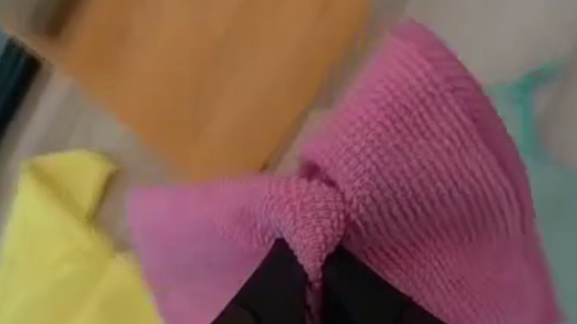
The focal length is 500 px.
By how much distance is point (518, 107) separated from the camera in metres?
0.312

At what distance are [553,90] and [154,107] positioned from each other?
0.927 ft

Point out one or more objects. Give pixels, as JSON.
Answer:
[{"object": "pink towel", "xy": [415, 207]}]

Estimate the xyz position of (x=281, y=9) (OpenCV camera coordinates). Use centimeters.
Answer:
(-0.6, -11.4, 37.5)

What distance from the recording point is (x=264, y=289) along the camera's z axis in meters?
0.076

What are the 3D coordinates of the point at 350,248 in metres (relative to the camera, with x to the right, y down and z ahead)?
(0.013, 0.018, 0.104)

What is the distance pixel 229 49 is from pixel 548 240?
0.831 ft

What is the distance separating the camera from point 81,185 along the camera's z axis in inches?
15.46

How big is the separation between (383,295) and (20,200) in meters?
0.393

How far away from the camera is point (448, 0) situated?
341mm

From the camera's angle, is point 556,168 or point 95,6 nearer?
point 556,168

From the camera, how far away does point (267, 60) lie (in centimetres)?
37.0

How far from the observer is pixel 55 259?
368 millimetres

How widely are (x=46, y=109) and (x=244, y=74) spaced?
0.612ft

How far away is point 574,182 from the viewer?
0.301 metres

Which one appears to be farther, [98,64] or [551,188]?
[98,64]

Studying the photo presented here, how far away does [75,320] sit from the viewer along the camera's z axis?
13.56 inches
